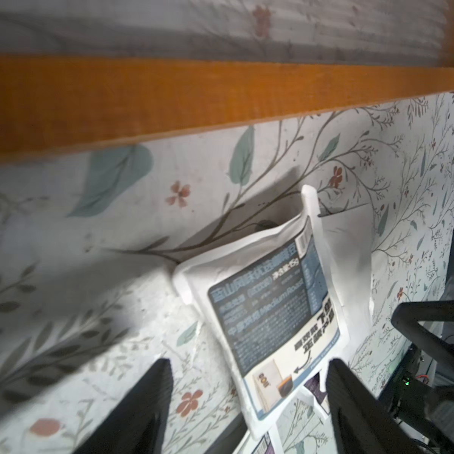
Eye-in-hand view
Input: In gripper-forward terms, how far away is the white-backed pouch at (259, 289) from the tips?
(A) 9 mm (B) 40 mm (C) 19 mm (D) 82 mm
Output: B
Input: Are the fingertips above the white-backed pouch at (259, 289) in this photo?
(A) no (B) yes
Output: A
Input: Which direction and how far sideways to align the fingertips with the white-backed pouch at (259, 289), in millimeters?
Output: Right 6 mm.
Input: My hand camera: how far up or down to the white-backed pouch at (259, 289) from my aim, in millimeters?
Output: Up 3 mm.
